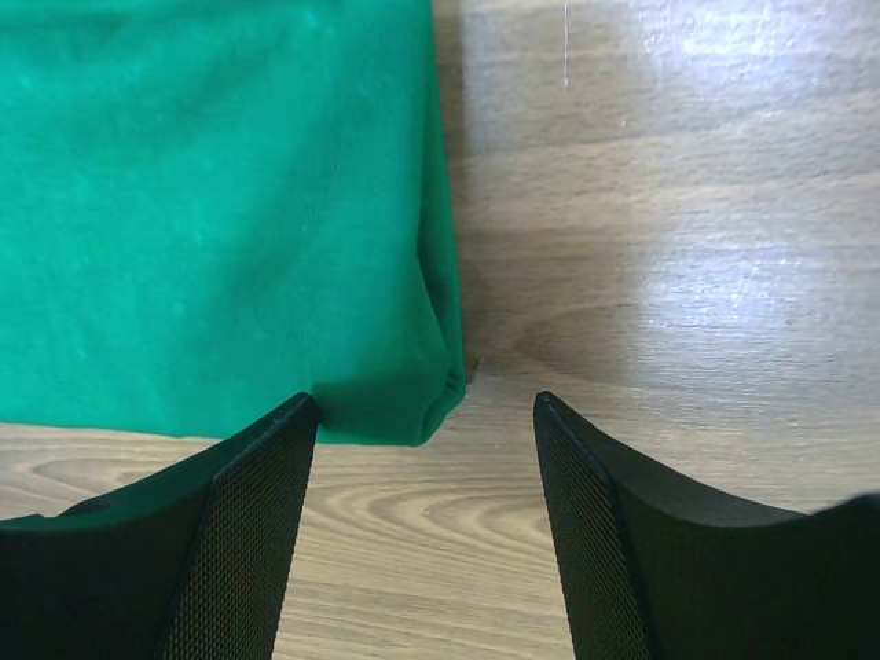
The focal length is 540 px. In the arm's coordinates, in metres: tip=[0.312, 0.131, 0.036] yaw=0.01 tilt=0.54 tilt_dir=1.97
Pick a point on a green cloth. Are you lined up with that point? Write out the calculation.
Green cloth: pixel (227, 241)
Spot straight below the gripper: (421, 404)
Offset right in the image ≈ -0.056 m
Offset up in the image ≈ 0.043 m
Image right, in the arm's axes = (cos(yaw), sin(yaw)) = (cos(0.01), sin(0.01)) = (1.000, 0.010)
Image up, in the arm's axes = (-sin(yaw), cos(yaw)) = (-0.010, 1.000)
Move = offset right × image right + offset up × image up = -0.056 × (1.000, 0.010) + 0.043 × (-0.010, 1.000) = (-0.056, 0.042) m
New position = tip + move = (0.312, 0.131) + (-0.056, 0.042) = (0.256, 0.173) m
Distance to move = √((-0.056)² + 0.042²) = 0.070 m
Lined up (within 0.02 m)? 0.070 ≥ 0.02, so no
